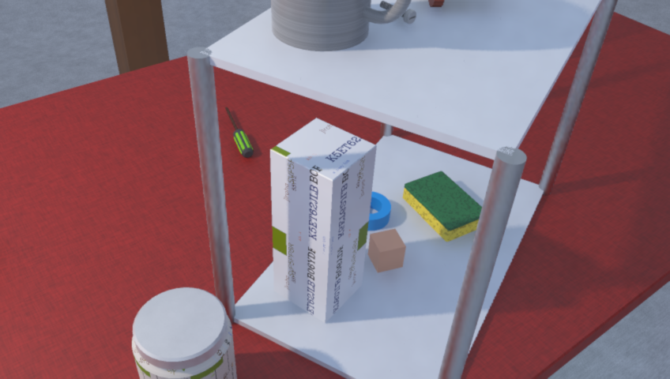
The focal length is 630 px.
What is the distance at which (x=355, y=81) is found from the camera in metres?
0.447

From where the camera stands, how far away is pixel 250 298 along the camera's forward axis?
68.4 centimetres

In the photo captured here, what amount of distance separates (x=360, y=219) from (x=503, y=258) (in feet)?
0.728

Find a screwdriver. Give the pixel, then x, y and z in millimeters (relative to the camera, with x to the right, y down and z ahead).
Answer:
(241, 139), at (-133, -71, 895)

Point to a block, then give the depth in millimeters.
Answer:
[386,250], 702 millimeters

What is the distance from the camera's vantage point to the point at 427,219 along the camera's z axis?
2.572ft

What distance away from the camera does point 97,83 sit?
1.025 m

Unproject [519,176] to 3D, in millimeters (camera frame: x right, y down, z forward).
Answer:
(114, -8, 389)

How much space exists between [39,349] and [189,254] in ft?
0.610

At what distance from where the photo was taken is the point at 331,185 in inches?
21.35

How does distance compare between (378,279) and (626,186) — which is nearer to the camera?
(378,279)

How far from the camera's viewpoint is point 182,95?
1.008 metres

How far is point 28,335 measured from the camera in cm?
64.3

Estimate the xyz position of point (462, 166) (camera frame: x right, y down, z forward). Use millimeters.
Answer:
(180, -33, 884)

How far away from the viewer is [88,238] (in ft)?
2.475

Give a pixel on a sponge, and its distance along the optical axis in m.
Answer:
(443, 205), 0.779 m

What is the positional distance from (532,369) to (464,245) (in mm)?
173

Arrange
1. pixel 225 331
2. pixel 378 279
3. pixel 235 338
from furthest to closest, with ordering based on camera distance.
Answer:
pixel 378 279 → pixel 235 338 → pixel 225 331

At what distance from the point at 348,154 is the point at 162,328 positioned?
21.9cm

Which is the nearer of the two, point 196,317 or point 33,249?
point 196,317

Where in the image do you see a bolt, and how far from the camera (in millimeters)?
(408, 15), 516 millimeters
